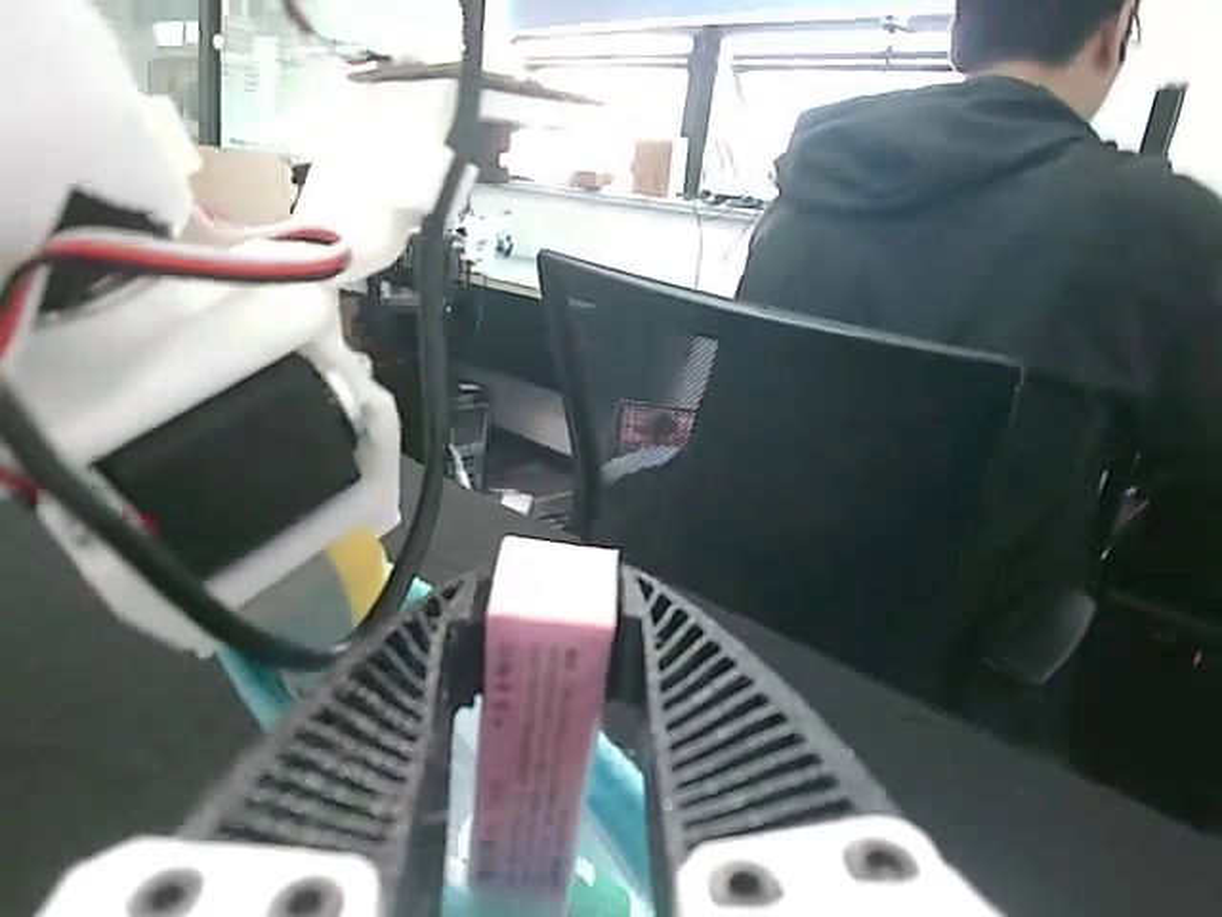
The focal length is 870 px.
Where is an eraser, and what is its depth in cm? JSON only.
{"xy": [545, 713], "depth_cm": 12.8}
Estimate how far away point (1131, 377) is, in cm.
67.6
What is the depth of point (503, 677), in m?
0.124
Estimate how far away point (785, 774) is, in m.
0.088
